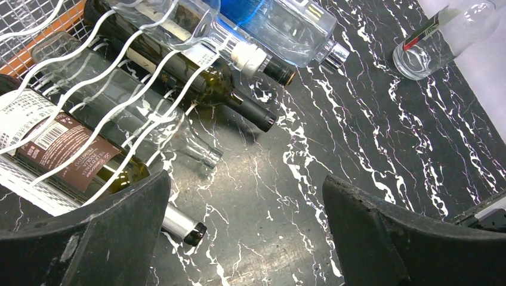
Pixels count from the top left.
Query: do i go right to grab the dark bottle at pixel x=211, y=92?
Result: no
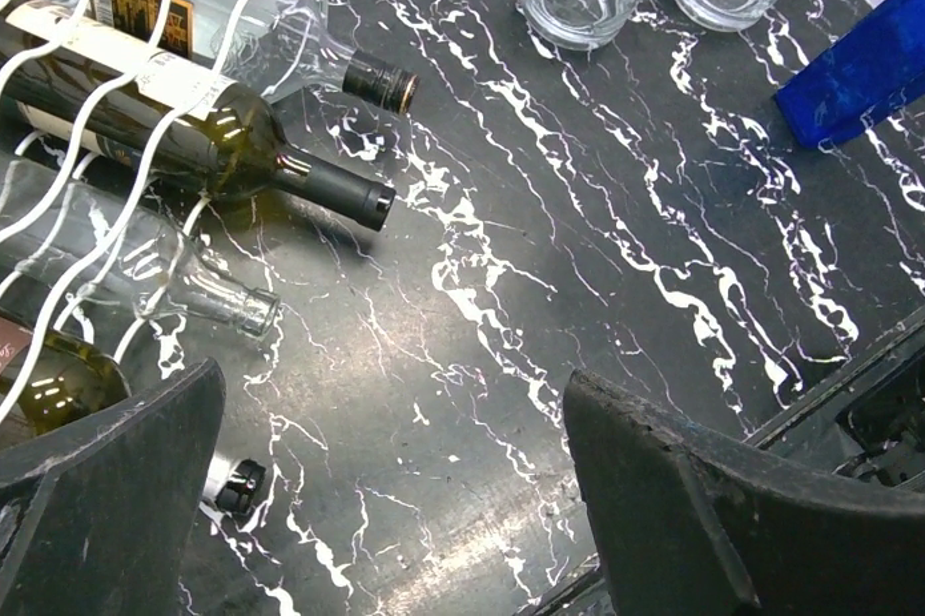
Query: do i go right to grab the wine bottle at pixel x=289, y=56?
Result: no
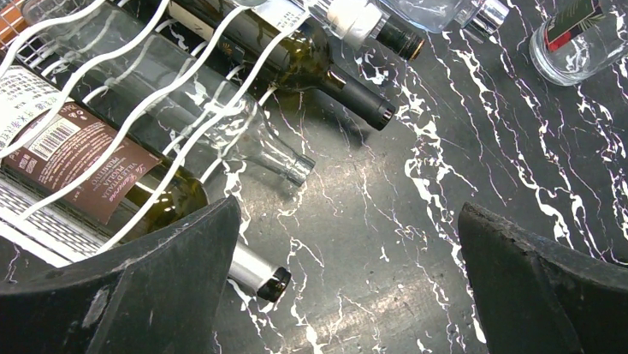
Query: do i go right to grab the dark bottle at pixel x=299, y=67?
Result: no
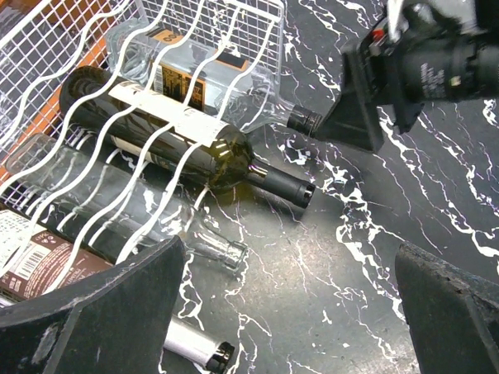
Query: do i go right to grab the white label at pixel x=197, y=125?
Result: no
